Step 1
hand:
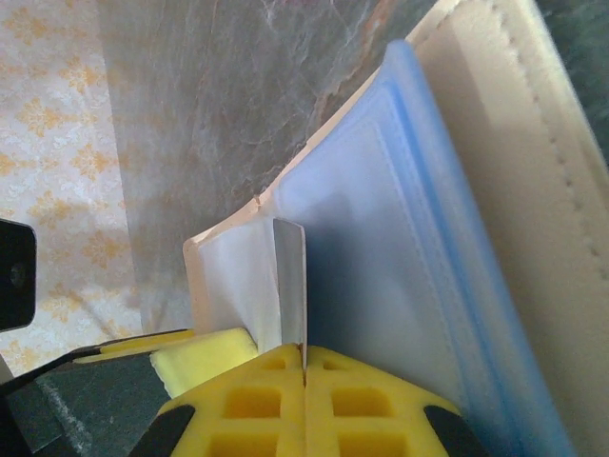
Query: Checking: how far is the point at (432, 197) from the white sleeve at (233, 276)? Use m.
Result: 0.110 m
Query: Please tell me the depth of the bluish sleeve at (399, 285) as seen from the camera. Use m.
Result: 0.079 m
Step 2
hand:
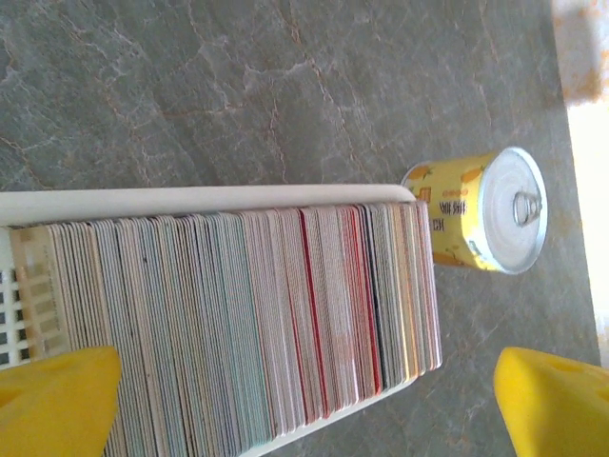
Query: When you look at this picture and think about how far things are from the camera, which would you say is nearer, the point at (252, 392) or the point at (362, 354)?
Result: The point at (252, 392)
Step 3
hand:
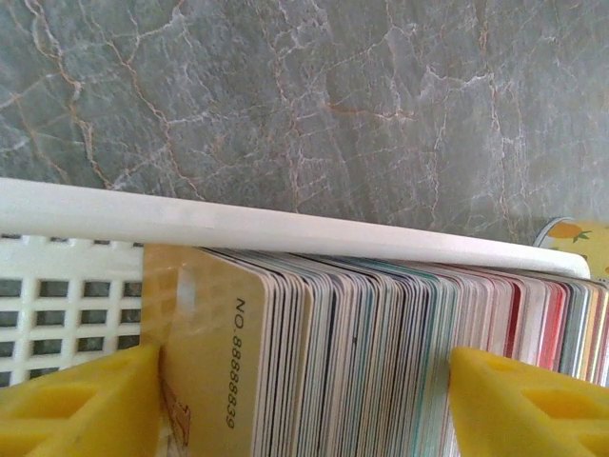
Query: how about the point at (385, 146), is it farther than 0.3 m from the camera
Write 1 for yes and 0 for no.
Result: 0
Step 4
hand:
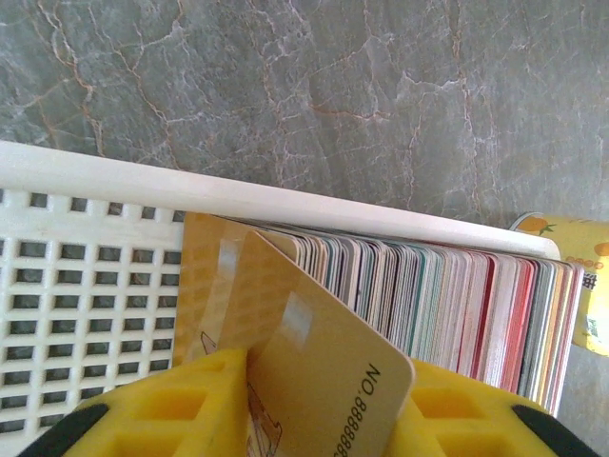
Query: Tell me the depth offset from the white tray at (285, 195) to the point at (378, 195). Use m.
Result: 0.071 m
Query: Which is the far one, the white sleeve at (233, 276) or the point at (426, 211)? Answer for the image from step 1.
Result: The white sleeve at (233, 276)
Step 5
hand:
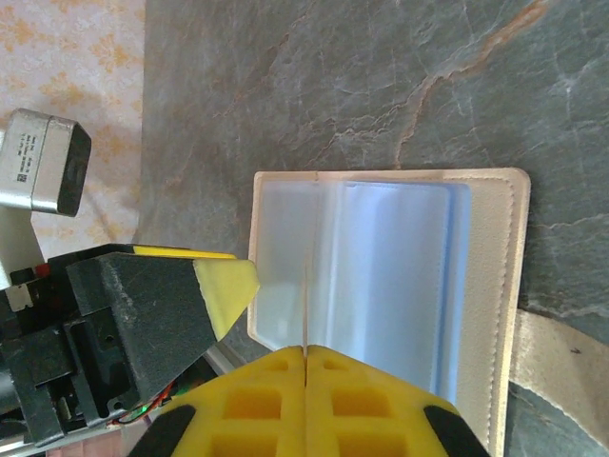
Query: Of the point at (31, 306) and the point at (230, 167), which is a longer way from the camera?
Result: The point at (230, 167)
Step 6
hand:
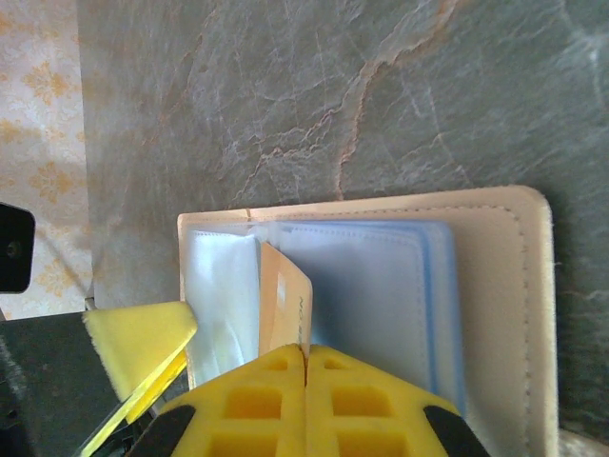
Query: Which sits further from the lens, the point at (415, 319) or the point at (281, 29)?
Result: The point at (281, 29)
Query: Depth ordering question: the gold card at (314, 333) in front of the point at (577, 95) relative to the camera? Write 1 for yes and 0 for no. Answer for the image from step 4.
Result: 1
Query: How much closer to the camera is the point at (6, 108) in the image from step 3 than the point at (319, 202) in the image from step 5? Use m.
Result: 0.102 m
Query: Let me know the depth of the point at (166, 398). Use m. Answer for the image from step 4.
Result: 0.071 m
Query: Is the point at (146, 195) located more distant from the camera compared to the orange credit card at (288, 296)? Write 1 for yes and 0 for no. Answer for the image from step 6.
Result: 1
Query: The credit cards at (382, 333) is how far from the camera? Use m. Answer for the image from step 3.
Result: 0.079 m
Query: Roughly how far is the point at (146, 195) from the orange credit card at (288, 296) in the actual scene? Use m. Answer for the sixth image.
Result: 0.193 m
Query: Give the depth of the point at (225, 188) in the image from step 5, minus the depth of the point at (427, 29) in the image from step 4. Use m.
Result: 0.117 m
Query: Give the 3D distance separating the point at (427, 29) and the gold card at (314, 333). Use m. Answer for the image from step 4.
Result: 0.161 m
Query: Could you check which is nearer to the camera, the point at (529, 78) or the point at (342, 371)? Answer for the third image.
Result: The point at (342, 371)
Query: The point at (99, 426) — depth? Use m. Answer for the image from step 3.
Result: 0.063 m
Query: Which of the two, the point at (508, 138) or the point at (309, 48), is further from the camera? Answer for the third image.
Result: The point at (508, 138)
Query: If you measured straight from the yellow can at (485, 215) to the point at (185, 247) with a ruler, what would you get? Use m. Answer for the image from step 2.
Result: 0.161 m
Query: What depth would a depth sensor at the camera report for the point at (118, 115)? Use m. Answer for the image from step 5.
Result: 0.602 m
